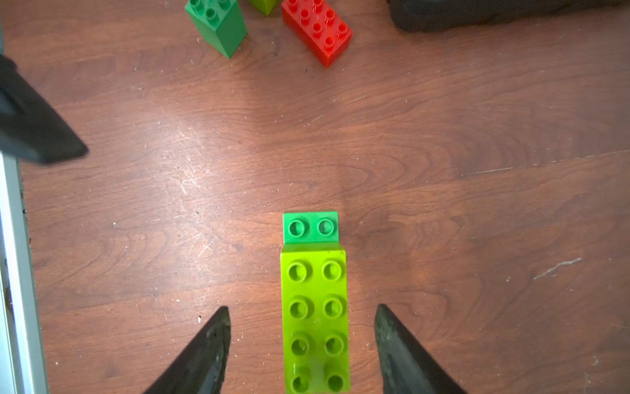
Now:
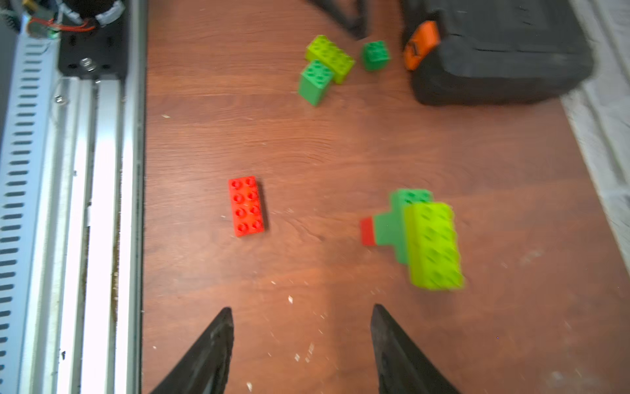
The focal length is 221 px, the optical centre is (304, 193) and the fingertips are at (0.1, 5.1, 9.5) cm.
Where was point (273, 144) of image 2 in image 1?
[172, 122]
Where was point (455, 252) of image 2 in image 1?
[347, 332]
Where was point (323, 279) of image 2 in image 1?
[239, 297]
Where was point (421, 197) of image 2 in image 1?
[316, 230]
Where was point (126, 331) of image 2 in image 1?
[26, 347]
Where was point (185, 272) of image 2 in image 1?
[79, 288]
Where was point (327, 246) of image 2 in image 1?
[245, 257]
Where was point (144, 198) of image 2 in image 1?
[24, 205]
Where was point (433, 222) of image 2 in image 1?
[309, 286]
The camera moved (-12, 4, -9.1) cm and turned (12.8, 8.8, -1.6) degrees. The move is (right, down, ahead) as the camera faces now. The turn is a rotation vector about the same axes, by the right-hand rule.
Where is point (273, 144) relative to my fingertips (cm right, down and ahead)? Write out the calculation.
In image 1: (172, 122)
Lens distortion: small
Corrected for the turn = (172, 122) rotated by (-12.8, -8.8, 1.6) degrees = (131, 165)
Shift in x = 131 - 273 = -142 px
Pixels from centre = 131 - 304 = -173 px
Depth = (focal length * move right - pixels from centre * move ahead) / shift = (221 * (-12) - (-173) * (-9.1)) / (-142) = (-2652 - 1574.3) / (-142) = -4226.3 / (-142) = 29.8 cm
Right of the camera ≈ -4.1 cm
Down from the camera ≈ -6.1 cm
Offset = (right, down, depth) - fingertips = (-4.1, -6.1, 29.8) - (0.1, 5.1, 9.5) = (-4.2, -11.2, 20.3) cm
Is that point where the fingertips would close? no
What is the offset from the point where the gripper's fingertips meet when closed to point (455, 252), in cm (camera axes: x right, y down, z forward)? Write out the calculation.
In image 1: (347, 332)
Lens distortion: small
Corrected for the turn = (347, 332) rotated by (-12.8, -8.8, 1.6) degrees = (312, 411)
Shift in y = 411 - 252 = 159 px
Pixels from centre = 411 - 193 = 218 px
Depth = (focal length * move down - pixels from centre * move ahead) / shift = (221 * 4 - 218 * (-9.1)) / 159 = (884 - (-1983.8)) / 159 = 2867.8 / 159 = 18.0 cm
Right of the camera ≈ 12.3 cm
Down from the camera ≈ 4.5 cm
Offset = (right, down, depth) - fingertips = (12.3, 4.5, 18.0) - (0.1, 5.1, 9.5) = (12.2, -0.6, 8.5) cm
Is that point where the fingertips would close? no
